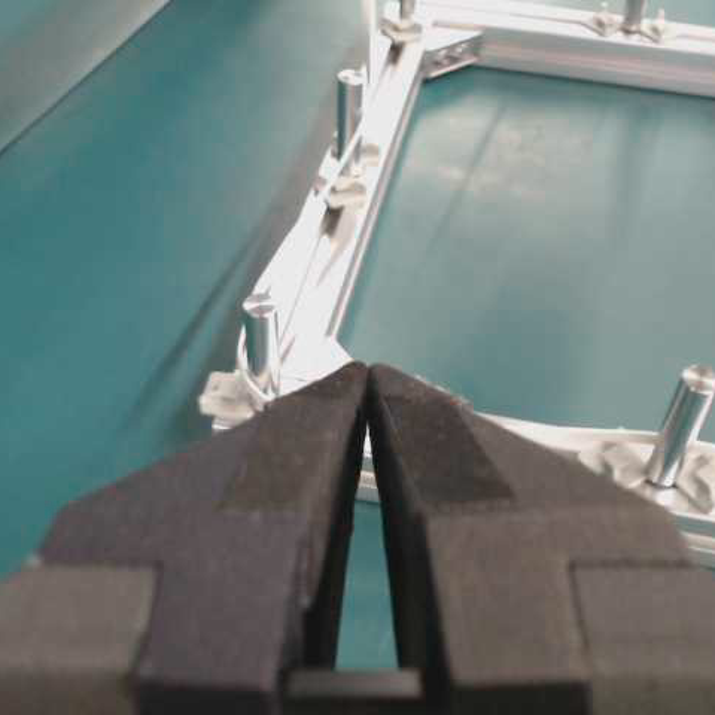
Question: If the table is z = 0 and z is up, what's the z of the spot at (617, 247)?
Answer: 0.0 centimeters

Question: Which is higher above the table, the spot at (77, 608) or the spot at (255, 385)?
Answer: The spot at (77, 608)

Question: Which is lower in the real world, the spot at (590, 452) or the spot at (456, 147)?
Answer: The spot at (456, 147)

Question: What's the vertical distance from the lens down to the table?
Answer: 30.6 centimeters

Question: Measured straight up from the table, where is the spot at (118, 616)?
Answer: 24.9 centimeters

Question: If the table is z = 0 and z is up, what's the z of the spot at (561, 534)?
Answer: 24.9 centimeters

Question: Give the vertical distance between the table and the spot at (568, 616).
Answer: 25.0 centimeters

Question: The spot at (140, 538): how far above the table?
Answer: 24.6 centimeters

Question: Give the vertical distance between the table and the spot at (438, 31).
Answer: 1.8 centimeters

